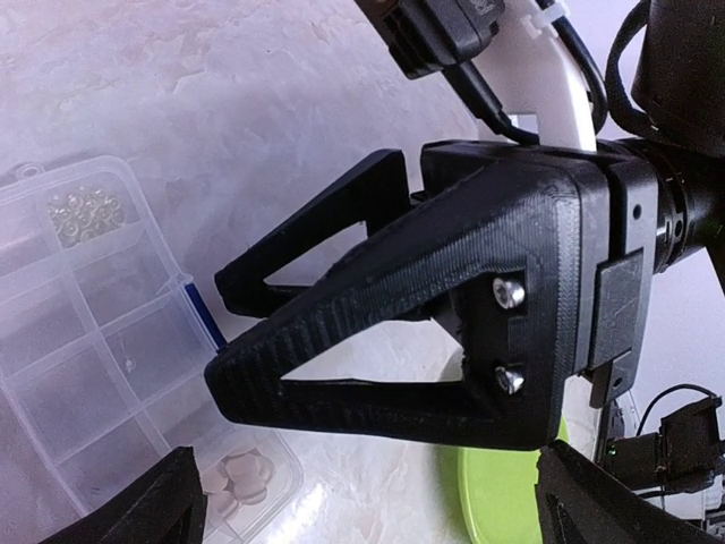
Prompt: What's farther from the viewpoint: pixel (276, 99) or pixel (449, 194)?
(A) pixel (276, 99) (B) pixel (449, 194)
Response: A

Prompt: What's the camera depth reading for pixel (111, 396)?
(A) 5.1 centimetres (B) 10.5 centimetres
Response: B

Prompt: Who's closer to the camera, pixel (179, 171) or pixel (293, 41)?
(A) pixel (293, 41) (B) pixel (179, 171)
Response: B

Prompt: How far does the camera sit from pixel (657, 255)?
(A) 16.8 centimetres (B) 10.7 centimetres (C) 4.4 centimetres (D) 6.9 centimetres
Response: B

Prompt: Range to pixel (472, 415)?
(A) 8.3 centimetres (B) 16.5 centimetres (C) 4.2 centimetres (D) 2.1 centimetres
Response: A

